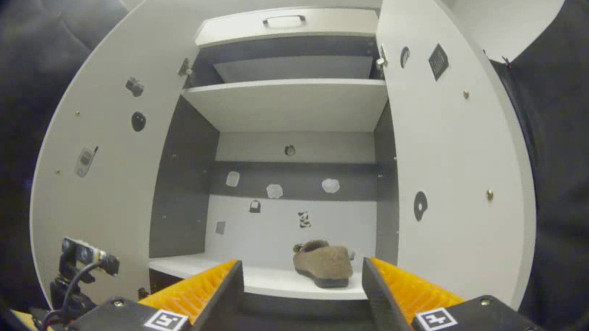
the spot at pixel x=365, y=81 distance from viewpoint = 459 millimeters
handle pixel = x=287, y=22
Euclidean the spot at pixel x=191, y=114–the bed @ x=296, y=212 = no bed visible
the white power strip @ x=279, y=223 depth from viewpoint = not visible
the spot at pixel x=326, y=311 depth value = 505 millimeters
